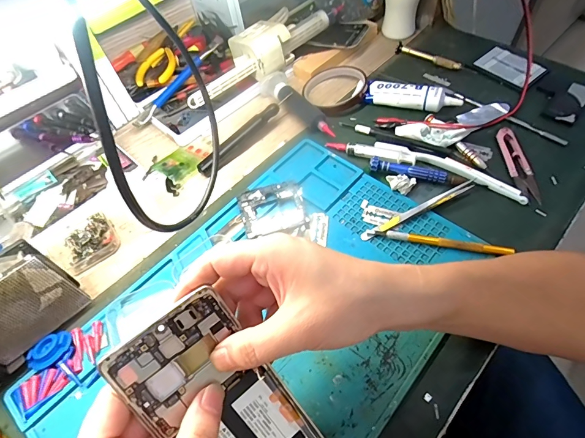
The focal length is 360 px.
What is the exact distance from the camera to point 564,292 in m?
0.239

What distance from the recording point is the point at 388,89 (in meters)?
0.457

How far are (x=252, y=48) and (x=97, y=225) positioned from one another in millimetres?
279

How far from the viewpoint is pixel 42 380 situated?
1.031 feet

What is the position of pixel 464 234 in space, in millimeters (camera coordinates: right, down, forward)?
(169, 15, 346)

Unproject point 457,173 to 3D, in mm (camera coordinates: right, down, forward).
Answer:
(182, -50, 390)

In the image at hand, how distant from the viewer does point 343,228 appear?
0.369m

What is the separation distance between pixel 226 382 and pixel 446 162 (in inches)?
12.41

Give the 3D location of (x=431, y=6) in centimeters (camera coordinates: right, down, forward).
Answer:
(20.8, -31.8, 53.0)

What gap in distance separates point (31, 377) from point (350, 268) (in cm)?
29.2

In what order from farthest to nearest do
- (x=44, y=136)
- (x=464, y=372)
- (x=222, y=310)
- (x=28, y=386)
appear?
(x=44, y=136) → (x=28, y=386) → (x=464, y=372) → (x=222, y=310)

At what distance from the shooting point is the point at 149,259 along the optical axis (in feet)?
1.237

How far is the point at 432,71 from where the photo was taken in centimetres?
49.4

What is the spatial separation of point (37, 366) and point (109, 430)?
0.168 meters

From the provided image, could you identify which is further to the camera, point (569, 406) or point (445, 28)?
point (445, 28)

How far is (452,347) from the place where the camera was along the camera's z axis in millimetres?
295

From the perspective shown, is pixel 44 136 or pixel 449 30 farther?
pixel 449 30

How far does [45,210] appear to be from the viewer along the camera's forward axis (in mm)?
425

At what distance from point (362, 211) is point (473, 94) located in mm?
236

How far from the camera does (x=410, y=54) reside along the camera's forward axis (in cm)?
51.0

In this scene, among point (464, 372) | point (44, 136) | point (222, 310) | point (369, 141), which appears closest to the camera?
point (222, 310)

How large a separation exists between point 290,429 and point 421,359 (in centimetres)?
12.0

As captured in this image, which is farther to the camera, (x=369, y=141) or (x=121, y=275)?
(x=369, y=141)
